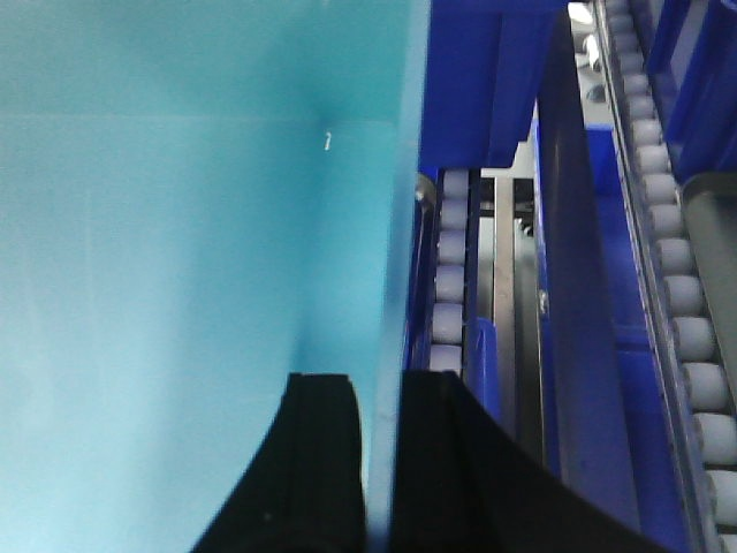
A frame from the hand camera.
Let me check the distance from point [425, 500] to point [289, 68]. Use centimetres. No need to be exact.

roughly 18 cm

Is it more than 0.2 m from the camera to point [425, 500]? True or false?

false

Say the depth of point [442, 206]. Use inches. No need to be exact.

roughly 19 in

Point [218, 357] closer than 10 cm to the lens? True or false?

false

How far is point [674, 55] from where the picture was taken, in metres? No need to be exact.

roughly 0.53 m

